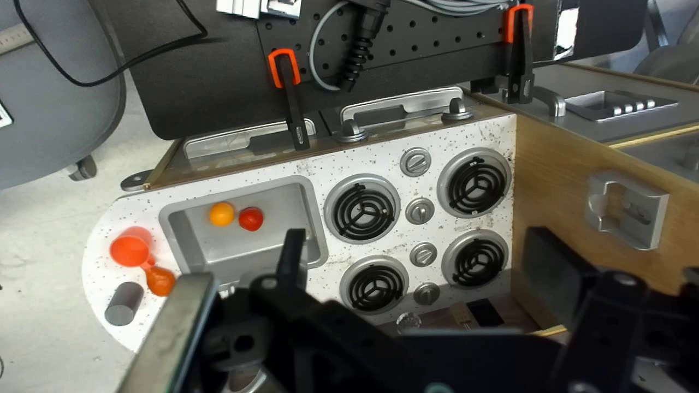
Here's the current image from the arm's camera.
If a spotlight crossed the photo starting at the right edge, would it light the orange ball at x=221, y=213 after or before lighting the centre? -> After
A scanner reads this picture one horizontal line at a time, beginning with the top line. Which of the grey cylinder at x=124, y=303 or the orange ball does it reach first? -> The orange ball
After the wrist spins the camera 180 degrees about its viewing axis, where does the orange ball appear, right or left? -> Right
